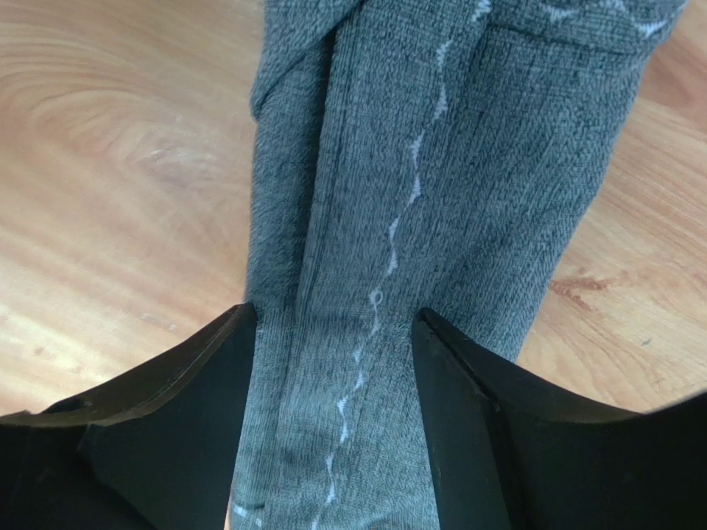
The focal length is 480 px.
So how far away from us is pixel 629,146 in this picture? Reply in plain English.
Somewhere near 13.8cm.
Depth of pixel 315,278 from the viewer? Reply in plain English.
About 14.0cm from the camera.
whether the folded napkin @ 443,166 is farther from the viewer than pixel 625,463
Return a boolean.
true
How far would I have to move to get from pixel 257,23 to the folded napkin @ 443,166 in a straight line? Reply in plain English.
The distance is about 6.2cm.
Along the viewing direction, how far away is pixel 284,468? Reply in plain English.
Pixel 284,468 sits about 17.6cm away.
Given 5.6cm, is pixel 257,23 nearer the camera than that? Return a boolean.
false
